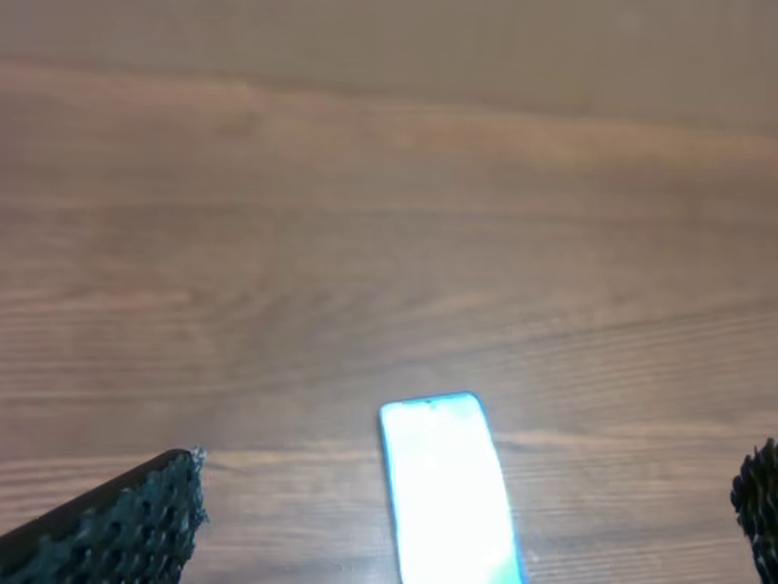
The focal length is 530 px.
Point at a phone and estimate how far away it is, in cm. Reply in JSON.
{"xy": [451, 513], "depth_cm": 35.2}
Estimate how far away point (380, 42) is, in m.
0.530
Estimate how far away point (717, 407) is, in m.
0.442
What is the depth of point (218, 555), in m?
0.314
